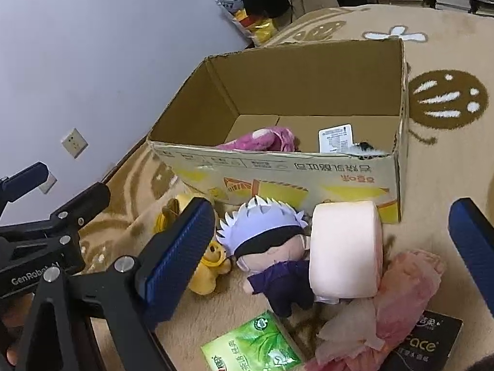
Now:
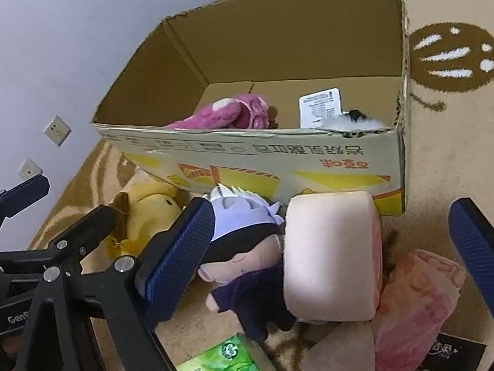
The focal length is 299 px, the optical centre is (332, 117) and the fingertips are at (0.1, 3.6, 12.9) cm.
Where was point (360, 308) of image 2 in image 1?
[365, 288]
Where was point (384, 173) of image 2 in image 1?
[385, 186]
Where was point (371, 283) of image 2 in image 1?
[374, 269]
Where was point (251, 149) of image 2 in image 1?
[292, 166]
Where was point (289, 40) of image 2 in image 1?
[312, 84]
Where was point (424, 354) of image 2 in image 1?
[413, 324]
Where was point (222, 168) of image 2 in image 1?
[263, 181]
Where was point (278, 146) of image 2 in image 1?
[313, 164]
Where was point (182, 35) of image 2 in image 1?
[221, 73]
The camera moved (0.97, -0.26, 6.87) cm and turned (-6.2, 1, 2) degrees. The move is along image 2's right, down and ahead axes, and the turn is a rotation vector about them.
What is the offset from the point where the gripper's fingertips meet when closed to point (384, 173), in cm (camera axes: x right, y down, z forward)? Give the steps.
In image 1: (385, 186)
Lens distortion: too large to triangulate
Depth by eye ≈ 15.4 cm
Right of the camera = (x − centre x) × depth / focal length = (384 − 332) × 15.4 / 299 = 2.7 cm
Down from the camera = (y − centre y) × depth / focal length = (173 − 117) × 15.4 / 299 = 2.9 cm
Offset = (right, down, depth) − fingertips = (2.7, 2.9, 15.4) − (0.1, 3.6, 12.9) = (2.6, -0.7, 2.5) cm
Between the fingers? no
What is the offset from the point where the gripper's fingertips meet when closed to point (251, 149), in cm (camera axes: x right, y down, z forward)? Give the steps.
In image 1: (292, 166)
Lens distortion: small
Without the rotation = (292, 166) rotated by (6.2, -1, -2) degrees = (288, 135)
Disparity in x = 288 − 251 = 37 px
Pixels from centre = 288 − 332 = -44 px
Depth = (focal length × move right − pixels from centre × move ahead) / disparity = (299 × 0.97 − (-44) × 6.87) / 37 = (290.03 − (-302.28)) / 37 = 592.31 / 37 = 16.0 cm
Right of the camera = (x − centre x) × depth / focal length = (251 − 332) × 16.0 / 299 = -4.3 cm
Down from the camera = (y − centre y) × depth / focal length = (149 − 117) × 16.0 / 299 = 1.7 cm
Offset = (right, down, depth) − fingertips = (-4.3, 1.7, 16.0) − (0.1, 3.6, 12.9) = (-4.4, -1.9, 3.1) cm
Between the fingers? no
